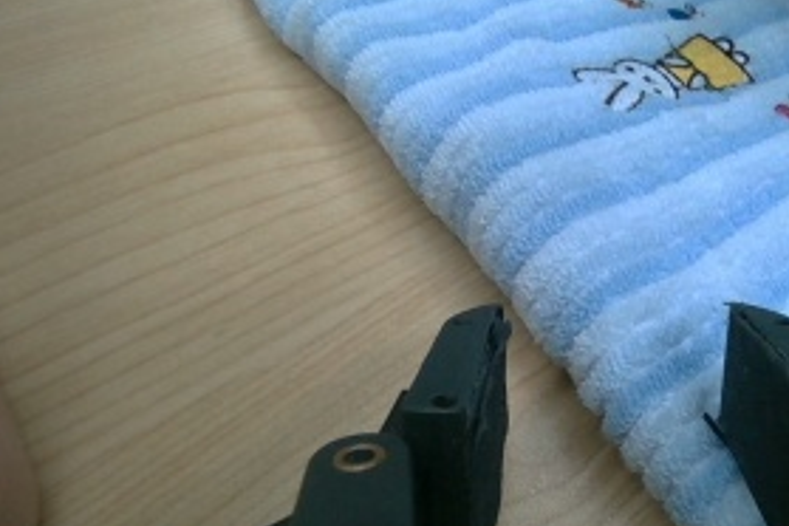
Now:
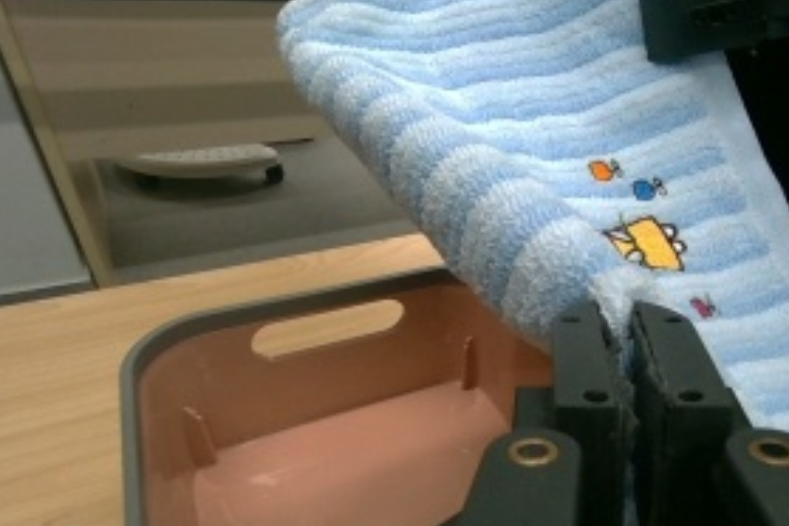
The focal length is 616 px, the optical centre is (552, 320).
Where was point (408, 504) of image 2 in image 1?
out of view
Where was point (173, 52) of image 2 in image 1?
out of view
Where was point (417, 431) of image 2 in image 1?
out of view
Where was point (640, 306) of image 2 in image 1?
moved
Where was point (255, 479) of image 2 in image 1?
out of view
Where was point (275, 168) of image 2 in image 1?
out of view
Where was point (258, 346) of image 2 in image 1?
out of view
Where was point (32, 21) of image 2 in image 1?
out of view
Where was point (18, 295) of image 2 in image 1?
out of view
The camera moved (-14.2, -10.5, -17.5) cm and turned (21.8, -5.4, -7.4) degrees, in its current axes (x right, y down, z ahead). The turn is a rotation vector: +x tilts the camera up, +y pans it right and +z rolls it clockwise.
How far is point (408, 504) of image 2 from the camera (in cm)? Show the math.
Match in image 1: out of view, so can't triangulate
Depth ≈ 33.0 cm
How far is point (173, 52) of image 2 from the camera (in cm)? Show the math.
Match in image 1: out of view, so can't triangulate
Depth ≈ 115.9 cm
